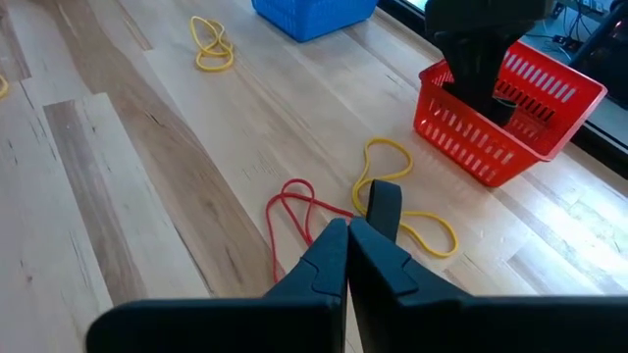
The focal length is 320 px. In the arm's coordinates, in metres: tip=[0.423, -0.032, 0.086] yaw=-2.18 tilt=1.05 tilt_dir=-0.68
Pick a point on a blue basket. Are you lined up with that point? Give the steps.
Blue basket: at (306, 19)
Spot straight below the gripper: (317, 313)
Error right in the picture ≈ -0.019 m
Error up in the picture ≈ 0.283 m
Picture right, in the arm's axes = (cos(yaw), sin(yaw)) = (cos(-2.18), sin(-2.18)) = (-0.572, -0.820)
Picture up, in the arm's axes = (-sin(yaw), cos(yaw)) = (0.820, -0.572)
Move = error right × picture right + error up × picture up = -0.019 × (-0.572, -0.820) + 0.283 × (0.820, -0.572) = (0.243, -0.146) m
New position = tip + move = (0.423, -0.032) + (0.243, -0.146) = (0.666, -0.178) m
Distance to move = √(0.243² + (-0.146)²) = 0.283 m
Lined up (within 0.02 m)? 0.283 ≥ 0.02, so no
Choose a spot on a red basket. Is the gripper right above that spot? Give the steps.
Red basket: at (556, 96)
Spot straight below the gripper: (317, 313)
Error right in the picture ≈ 0.231 m
Error up in the picture ≈ 0.204 m
Picture right, in the arm's axes = (cos(yaw), sin(yaw)) = (cos(-2.18), sin(-2.18)) = (-0.572, -0.820)
Picture up, in the arm's axes = (-sin(yaw), cos(yaw)) = (0.820, -0.572)
Move = error right × picture right + error up × picture up = 0.231 × (-0.572, -0.820) + 0.204 × (0.820, -0.572) = (0.035, -0.306) m
New position = tip + move = (0.423, -0.032) + (0.035, -0.306) = (0.458, -0.338) m
Distance to move = √(0.035² + (-0.306)²) = 0.308 m
Lined up (within 0.02 m)? 0.308 ≥ 0.02, so no
